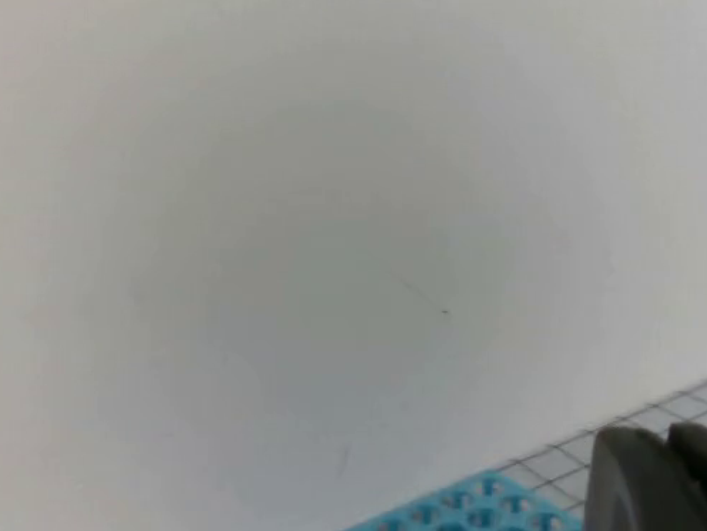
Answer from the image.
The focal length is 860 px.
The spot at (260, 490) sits 61.7 cm from the camera.
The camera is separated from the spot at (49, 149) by 49.0 cm.
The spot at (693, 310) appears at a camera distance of 82.0 cm.
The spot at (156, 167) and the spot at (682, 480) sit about 46.3 cm from each other.
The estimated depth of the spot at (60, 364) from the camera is 52.1 cm.
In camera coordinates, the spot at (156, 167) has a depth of 52.3 cm.
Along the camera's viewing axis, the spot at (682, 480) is 9.6 cm out.
